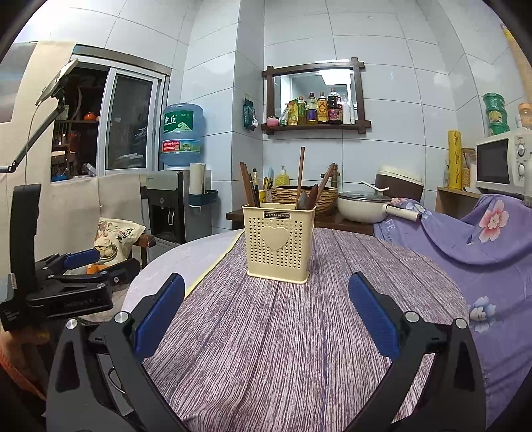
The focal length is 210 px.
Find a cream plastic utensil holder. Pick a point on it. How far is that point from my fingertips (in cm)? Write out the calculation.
Where the fingertips would meet: at (267, 270), depth ≈ 12.9 cm
Cream plastic utensil holder: at (278, 230), depth ≈ 39.5 cm
Forward = object depth - fingertip depth = 39.5 - 12.9 = 26.6 cm
Right of the fingertips ≈ 2.3 cm
Down from the fingertips ≈ -0.6 cm
Distance = √(forward² + right² + down²) = √(26.6² + 2.3² + (-0.6)²) = 26.7 cm
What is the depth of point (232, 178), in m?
1.201
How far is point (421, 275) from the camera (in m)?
0.369
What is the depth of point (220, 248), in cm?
59.9
